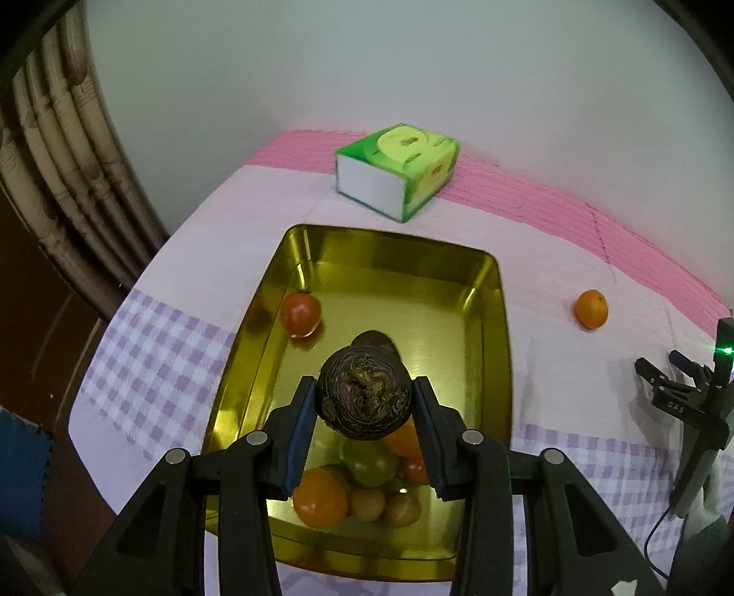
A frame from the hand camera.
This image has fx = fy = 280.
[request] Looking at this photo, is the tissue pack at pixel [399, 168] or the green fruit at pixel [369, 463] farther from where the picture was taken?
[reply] the tissue pack
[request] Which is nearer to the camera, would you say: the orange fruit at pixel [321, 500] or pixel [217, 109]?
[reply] the orange fruit at pixel [321, 500]
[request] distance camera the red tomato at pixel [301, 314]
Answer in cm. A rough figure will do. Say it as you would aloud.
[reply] twenty centimetres
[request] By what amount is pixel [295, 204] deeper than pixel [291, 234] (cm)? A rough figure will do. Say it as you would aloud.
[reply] nine centimetres
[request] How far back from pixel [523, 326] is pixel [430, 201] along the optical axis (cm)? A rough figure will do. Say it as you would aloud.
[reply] nine centimetres
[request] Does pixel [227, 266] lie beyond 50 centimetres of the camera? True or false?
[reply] false
